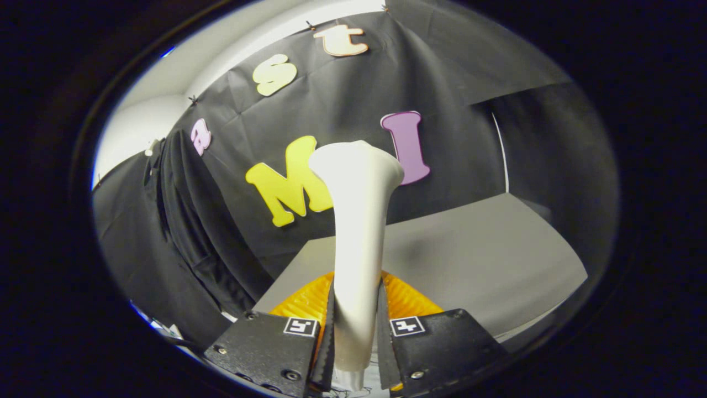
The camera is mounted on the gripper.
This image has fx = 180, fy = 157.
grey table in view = Yes.
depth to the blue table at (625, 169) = Blue table not visible.
